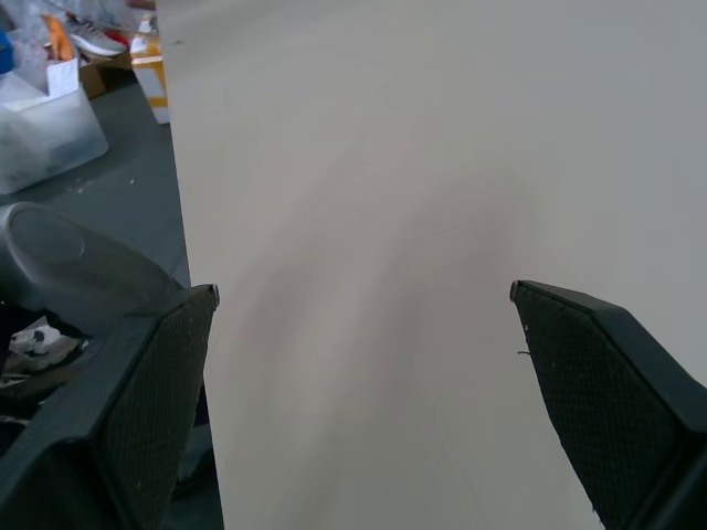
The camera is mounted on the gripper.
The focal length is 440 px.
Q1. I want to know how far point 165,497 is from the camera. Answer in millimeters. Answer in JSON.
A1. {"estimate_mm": 69}

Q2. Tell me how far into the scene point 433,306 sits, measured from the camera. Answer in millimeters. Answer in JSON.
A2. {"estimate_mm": 152}

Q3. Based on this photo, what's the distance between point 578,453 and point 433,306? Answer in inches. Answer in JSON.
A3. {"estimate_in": 3.1}

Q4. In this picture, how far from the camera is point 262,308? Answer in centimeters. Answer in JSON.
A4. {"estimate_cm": 15.7}

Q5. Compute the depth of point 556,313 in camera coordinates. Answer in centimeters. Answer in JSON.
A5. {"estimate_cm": 8.4}

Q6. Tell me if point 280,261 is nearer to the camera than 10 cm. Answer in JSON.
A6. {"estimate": false}

